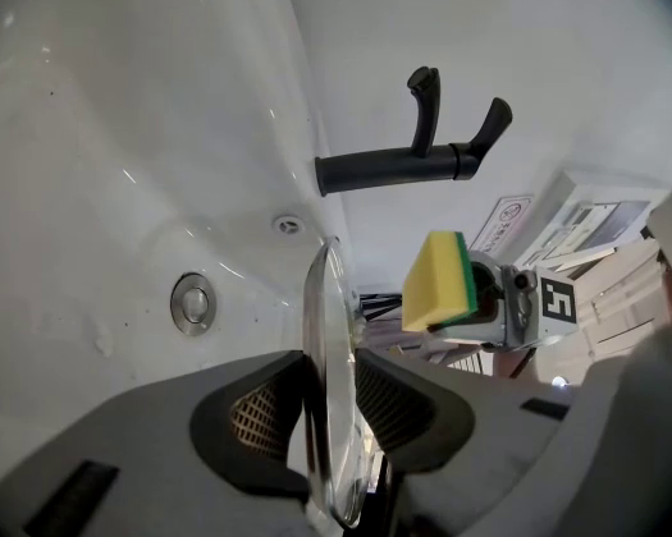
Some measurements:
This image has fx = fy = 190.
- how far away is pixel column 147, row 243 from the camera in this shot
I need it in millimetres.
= 116
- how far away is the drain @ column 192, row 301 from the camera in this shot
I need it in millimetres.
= 161
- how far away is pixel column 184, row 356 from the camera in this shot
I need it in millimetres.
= 146
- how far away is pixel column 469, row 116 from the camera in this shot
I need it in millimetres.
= 207
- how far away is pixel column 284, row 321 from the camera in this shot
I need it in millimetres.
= 329
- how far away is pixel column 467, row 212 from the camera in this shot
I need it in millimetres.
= 391
